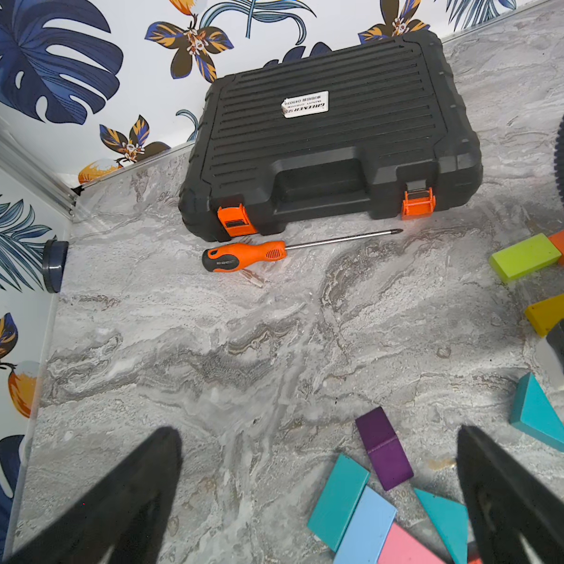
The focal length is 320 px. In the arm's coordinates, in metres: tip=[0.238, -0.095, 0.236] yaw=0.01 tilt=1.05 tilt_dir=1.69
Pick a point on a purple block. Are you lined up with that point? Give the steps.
Purple block: pixel (385, 450)
Going straight down, the gripper lands at: (365, 469)
Error right in the picture: about 0.018 m
Error up in the picture: about 0.013 m
Picture right, in the arm's axes = (cos(yaw), sin(yaw)) = (cos(0.01), sin(0.01)) = (1.000, 0.010)
Picture up, in the arm's axes = (-sin(yaw), cos(yaw)) = (-0.010, 1.000)
Move = error right * picture right + error up * picture up = 0.018 * (1.000, 0.010) + 0.013 * (-0.010, 1.000) = (0.018, 0.013) m
Goal = tip + move = (0.238, -0.095) + (0.018, 0.013) = (0.256, -0.082) m
Distance to move = sqrt(0.018^2 + 0.013^2) = 0.022 m
Lined up (within 0.02 m)? 0.022 >= 0.02, so no
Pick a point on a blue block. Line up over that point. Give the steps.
Blue block: pixel (365, 530)
Going straight down, the gripper lands at: (365, 469)
Error right in the picture: about -0.003 m
Error up in the picture: about -0.040 m
Picture right, in the arm's axes = (cos(yaw), sin(yaw)) = (cos(0.01), sin(0.01)) = (1.000, 0.010)
Picture up, in the arm's axes = (-sin(yaw), cos(yaw)) = (-0.010, 1.000)
Move = error right * picture right + error up * picture up = -0.003 * (1.000, 0.010) + (-0.040) * (-0.010, 1.000) = (-0.003, -0.040) m
Goal = tip + move = (0.238, -0.095) + (-0.003, -0.040) = (0.235, -0.135) m
Distance to move = sqrt((-0.003)^2 + (-0.040)^2) = 0.040 m
Lined up before the move (within 0.02 m)? 0.040 >= 0.02, so no
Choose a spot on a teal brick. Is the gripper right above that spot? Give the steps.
Teal brick: pixel (338, 502)
Going straight down, the gripper lands at: (365, 469)
Error right in the picture: about -0.025 m
Error up in the picture: about -0.023 m
Picture right, in the arm's axes = (cos(yaw), sin(yaw)) = (cos(0.01), sin(0.01)) = (1.000, 0.010)
Picture up, in the arm's axes = (-sin(yaw), cos(yaw)) = (-0.010, 1.000)
Move = error right * picture right + error up * picture up = -0.025 * (1.000, 0.010) + (-0.023) * (-0.010, 1.000) = (-0.025, -0.023) m
Goal = tip + move = (0.238, -0.095) + (-0.025, -0.023) = (0.213, -0.118) m
Distance to move = sqrt((-0.025)^2 + (-0.023)^2) = 0.034 m
Lined up (within 0.02 m)? 0.034 >= 0.02, so no
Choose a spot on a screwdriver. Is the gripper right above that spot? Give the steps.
Screwdriver: pixel (246, 256)
Going straight down, the gripper lands at: (365, 469)
Error right in the picture: about -0.133 m
Error up in the picture: about 0.218 m
Picture right, in the arm's axes = (cos(yaw), sin(yaw)) = (cos(0.01), sin(0.01)) = (1.000, 0.010)
Picture up, in the arm's axes = (-sin(yaw), cos(yaw)) = (-0.010, 1.000)
Move = error right * picture right + error up * picture up = -0.133 * (1.000, 0.010) + 0.218 * (-0.010, 1.000) = (-0.135, 0.217) m
Goal = tip + move = (0.238, -0.095) + (-0.135, 0.217) = (0.103, 0.122) m
Distance to move = sqrt((-0.135)^2 + 0.217^2) = 0.256 m
Lined up (within 0.02 m)? 0.256 >= 0.02, so no
